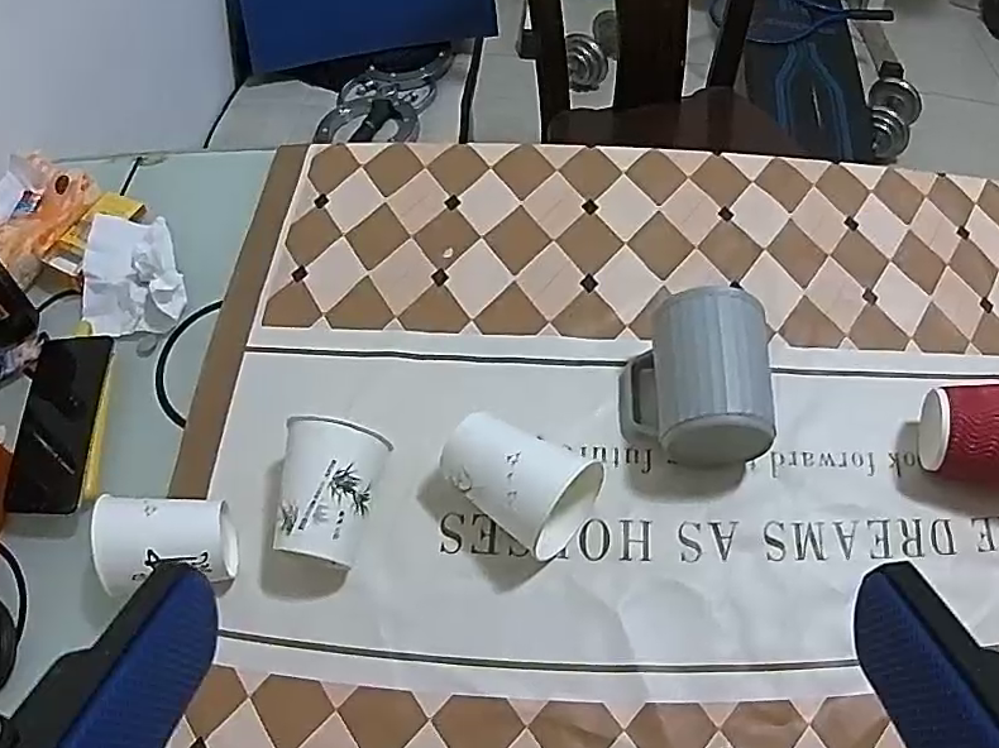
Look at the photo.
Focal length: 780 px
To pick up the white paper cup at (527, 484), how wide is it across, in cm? roughly 5.8 cm
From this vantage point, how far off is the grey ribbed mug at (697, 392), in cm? It's roughly 48.1 cm from the lens.
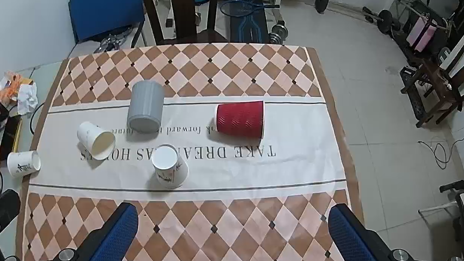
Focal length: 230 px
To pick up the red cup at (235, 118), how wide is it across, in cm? roughly 10.3 cm
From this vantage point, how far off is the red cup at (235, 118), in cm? It's roughly 49.6 cm from the lens.
